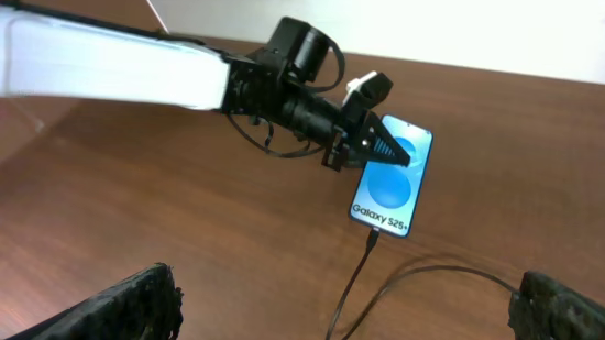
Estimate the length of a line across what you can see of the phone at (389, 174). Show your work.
Actual span ≈ 7.3 cm
Opposite edges: (366, 166), (421, 185)
Apparent span = √((421 - 366)² + (185 - 166)²) = 58 px
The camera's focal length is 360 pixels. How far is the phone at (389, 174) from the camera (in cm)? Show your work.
Depth = focal length · actual span / apparent span = 360 · 7.3 / 58 = 45.3 cm
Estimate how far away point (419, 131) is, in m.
0.48
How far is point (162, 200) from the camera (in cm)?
61.2
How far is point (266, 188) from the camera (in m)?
0.59
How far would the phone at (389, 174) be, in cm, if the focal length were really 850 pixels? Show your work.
Depth = focal length · actual span / apparent span = 850 · 7.3 / 58 = 107.0 cm
